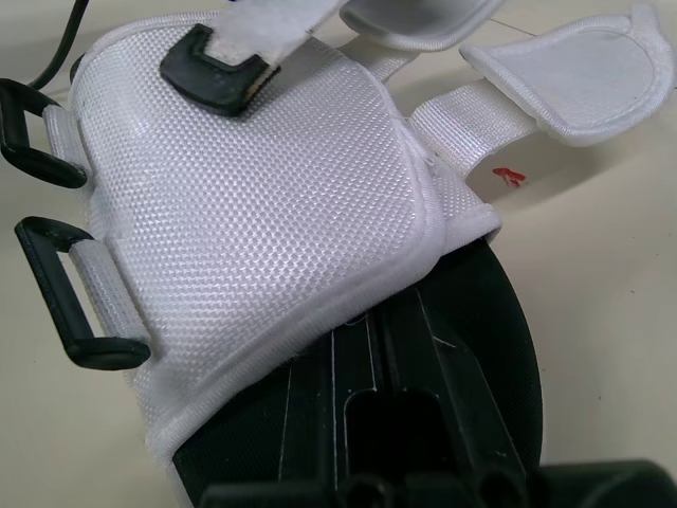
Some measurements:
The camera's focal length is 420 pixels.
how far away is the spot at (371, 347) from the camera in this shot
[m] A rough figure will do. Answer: approximately 0.07 m
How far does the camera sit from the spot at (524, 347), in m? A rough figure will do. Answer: approximately 0.09 m
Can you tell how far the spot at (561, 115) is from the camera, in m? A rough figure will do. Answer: approximately 0.12 m
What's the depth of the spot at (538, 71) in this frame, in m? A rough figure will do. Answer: approximately 0.13 m
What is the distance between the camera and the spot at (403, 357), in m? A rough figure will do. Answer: approximately 0.06 m
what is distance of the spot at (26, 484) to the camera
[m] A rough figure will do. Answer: approximately 0.09 m
